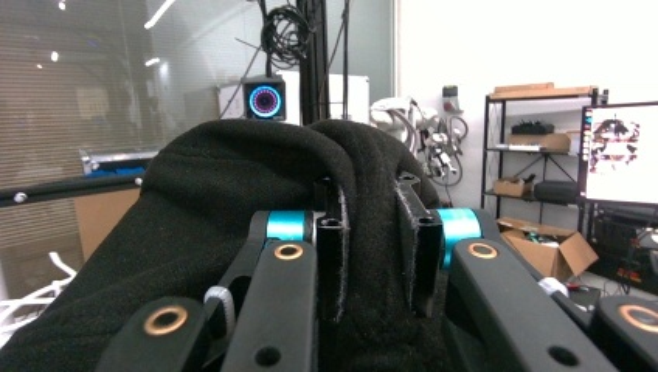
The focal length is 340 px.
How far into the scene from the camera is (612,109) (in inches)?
46.55

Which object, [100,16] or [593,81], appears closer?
[100,16]

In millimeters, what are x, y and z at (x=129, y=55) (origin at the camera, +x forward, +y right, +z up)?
(2031, -1208, 802)

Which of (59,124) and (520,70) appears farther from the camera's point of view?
(520,70)

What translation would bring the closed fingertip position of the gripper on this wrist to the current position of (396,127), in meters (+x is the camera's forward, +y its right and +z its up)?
(2.653, 0.550, 0.492)

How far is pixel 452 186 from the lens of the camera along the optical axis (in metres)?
3.18

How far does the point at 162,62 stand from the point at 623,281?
126.29 inches

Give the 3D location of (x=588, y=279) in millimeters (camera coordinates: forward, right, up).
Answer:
(2130, 1662, -594)

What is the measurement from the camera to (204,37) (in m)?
2.27

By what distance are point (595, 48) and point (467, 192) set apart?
4.551 feet

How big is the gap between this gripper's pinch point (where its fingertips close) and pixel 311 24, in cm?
113.2

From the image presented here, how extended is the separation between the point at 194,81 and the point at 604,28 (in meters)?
2.78

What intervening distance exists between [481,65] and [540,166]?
0.97m

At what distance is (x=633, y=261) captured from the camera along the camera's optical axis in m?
2.00

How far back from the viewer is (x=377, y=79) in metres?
3.22

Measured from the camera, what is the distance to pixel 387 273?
96 mm

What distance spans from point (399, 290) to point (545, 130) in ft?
9.60

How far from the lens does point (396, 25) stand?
3296 mm

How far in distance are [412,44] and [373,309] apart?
360.5 cm

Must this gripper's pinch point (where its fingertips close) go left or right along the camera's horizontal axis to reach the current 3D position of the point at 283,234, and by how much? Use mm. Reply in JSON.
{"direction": "left", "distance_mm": 21}

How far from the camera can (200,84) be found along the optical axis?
2.29 metres

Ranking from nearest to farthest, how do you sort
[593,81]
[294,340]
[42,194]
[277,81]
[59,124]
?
[294,340]
[42,194]
[277,81]
[59,124]
[593,81]

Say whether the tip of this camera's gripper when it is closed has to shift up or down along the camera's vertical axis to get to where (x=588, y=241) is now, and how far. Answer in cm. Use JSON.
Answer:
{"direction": "down", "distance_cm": 34.8}

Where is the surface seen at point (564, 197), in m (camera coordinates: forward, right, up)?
(2.349, 1.656, -0.076)

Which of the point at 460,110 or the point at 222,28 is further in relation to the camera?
the point at 460,110

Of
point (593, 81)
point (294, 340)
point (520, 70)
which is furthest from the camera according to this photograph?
point (520, 70)

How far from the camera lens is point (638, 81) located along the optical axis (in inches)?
84.76
